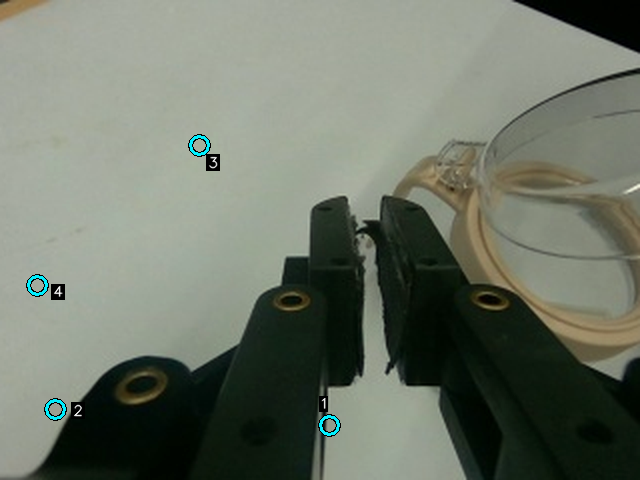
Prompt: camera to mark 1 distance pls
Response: around 0.199 metres

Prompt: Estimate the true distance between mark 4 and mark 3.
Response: around 0.123 metres

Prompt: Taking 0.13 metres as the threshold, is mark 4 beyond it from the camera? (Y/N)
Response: Y

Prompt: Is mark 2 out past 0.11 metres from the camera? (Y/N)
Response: Y

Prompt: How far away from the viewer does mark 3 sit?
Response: around 0.284 metres

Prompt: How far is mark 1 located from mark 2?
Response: around 0.118 metres

